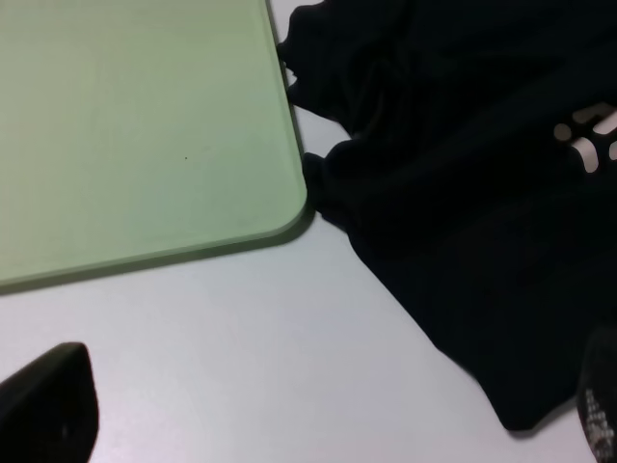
the shirt at x=464, y=192 range from camera: 41cm
depth offset the spot at pixel x=529, y=56 relative to the spot at pixel x=550, y=341: 11cm
deeper of the spot at pixel x=395, y=180 and the tray at x=134, y=126: the tray at x=134, y=126
distance between the tray at x=134, y=126 and the shirt at x=464, y=192: 26cm
the spot at pixel x=27, y=283 distance from lens: 40cm
